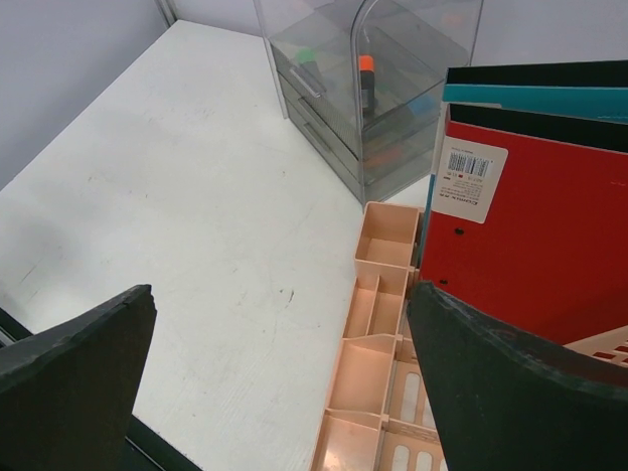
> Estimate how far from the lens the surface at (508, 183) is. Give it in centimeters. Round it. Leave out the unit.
31
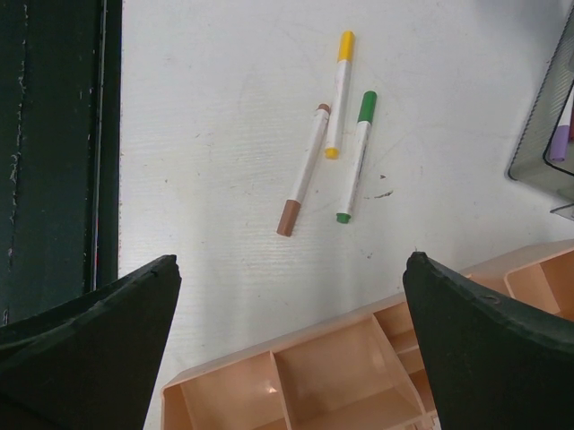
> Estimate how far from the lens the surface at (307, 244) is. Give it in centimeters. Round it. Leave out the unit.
33
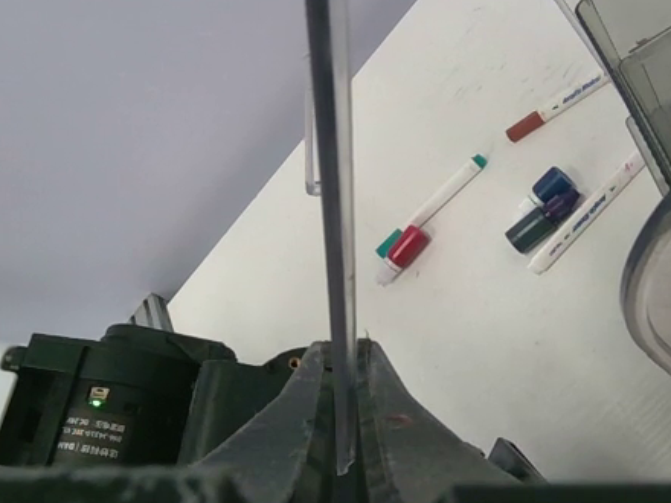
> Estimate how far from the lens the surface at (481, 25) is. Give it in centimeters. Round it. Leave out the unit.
65
